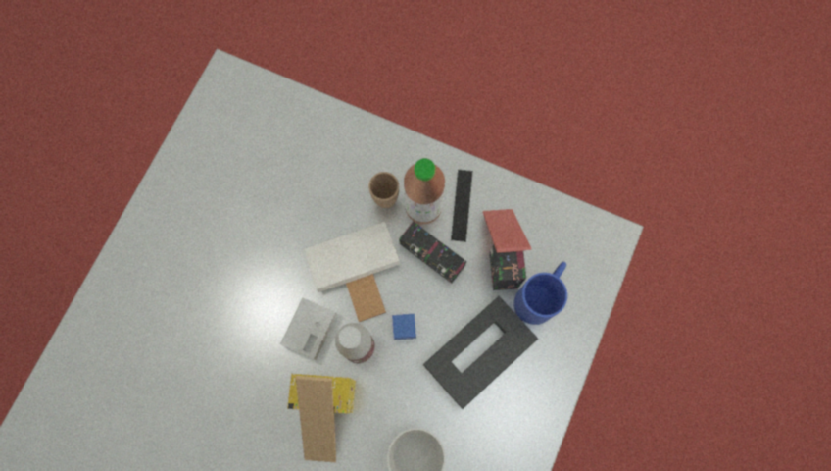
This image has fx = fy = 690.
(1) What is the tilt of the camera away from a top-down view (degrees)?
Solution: 14°
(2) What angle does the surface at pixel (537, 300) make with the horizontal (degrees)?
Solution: 0°
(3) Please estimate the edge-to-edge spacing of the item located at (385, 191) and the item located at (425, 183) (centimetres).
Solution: 1 centimetre
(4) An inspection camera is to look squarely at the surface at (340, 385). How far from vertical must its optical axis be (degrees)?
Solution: 0°
